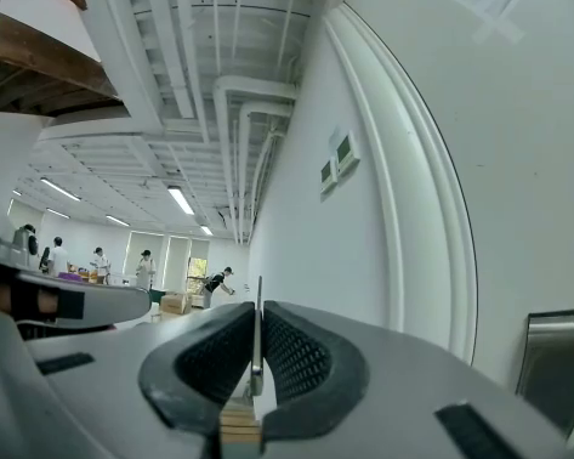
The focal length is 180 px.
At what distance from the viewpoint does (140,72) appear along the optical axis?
0.75m

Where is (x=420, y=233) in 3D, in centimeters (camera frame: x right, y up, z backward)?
(17.5, -0.8, -22.0)

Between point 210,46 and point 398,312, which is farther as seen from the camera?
point 210,46

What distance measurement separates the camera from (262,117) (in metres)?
1.21

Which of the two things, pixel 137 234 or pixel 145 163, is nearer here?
pixel 145 163

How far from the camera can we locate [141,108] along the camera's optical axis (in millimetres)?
1020

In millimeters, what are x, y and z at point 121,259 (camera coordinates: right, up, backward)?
(-3657, -749, -3165)

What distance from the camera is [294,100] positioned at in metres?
1.07

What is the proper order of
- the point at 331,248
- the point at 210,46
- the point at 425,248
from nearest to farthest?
1. the point at 425,248
2. the point at 331,248
3. the point at 210,46

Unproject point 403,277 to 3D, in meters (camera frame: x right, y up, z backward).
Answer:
(0.161, -0.067, -0.236)

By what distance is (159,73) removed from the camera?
930mm

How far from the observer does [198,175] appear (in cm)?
241.4

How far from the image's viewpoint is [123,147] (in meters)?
1.63

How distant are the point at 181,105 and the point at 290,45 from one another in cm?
86.4

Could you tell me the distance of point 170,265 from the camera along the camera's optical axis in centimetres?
354.8

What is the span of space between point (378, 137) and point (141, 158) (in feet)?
8.26

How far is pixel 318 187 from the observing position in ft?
2.08

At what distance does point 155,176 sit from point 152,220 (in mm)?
1814

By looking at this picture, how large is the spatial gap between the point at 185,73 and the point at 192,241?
3599mm

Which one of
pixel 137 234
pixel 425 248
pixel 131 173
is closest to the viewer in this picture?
pixel 425 248

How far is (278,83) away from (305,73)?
0.17 m

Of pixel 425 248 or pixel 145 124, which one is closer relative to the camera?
pixel 425 248

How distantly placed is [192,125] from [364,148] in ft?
5.15
